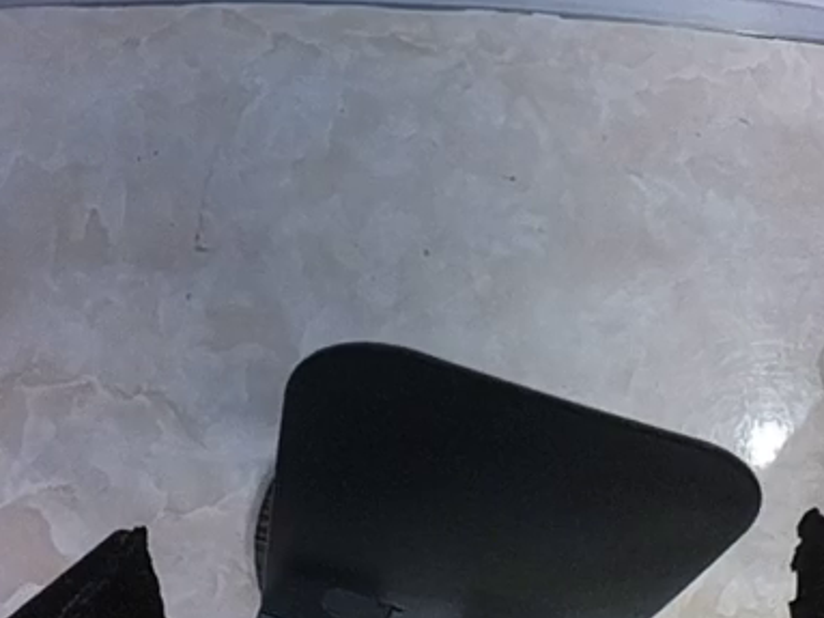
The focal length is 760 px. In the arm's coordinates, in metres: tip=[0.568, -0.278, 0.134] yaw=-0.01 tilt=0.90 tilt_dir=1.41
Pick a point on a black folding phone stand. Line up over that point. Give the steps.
Black folding phone stand: at (478, 530)
Going straight down, the gripper lands at: (460, 569)
Error right in the picture ≈ 0.002 m
Error up in the picture ≈ 0.006 m
Picture right, in the arm's axes = (cos(yaw), sin(yaw)) = (cos(-0.01), sin(-0.01)) = (1.000, -0.010)
Picture up, in the arm's axes = (-sin(yaw), cos(yaw)) = (0.010, 1.000)
Move = error right * picture right + error up * picture up = 0.002 * (1.000, -0.010) + 0.006 * (0.010, 1.000) = (0.002, 0.006) m
New position = tip + move = (0.568, -0.278) + (0.002, 0.006) = (0.570, -0.272) m
Length of the move = sqrt(0.002^2 + 0.006^2) = 0.006 m
Lined up before moving (within 0.02 m)? 0.006 < 0.02, so yes
